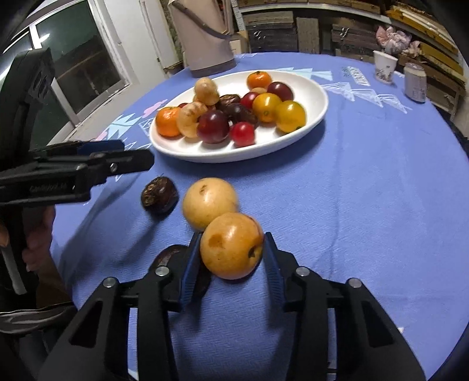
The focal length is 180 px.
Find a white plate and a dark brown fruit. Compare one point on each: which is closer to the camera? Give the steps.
White plate: at (317, 97), depth ≈ 20.2 cm
Dark brown fruit: at (159, 194), depth ≈ 16.3 cm
Compare the depths: 16.3 < 20.2
Closer to the camera: dark brown fruit
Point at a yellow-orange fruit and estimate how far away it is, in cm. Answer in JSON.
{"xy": [231, 244], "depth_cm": 9.6}
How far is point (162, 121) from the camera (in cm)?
21.9
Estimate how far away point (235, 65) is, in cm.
48.8
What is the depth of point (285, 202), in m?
0.151
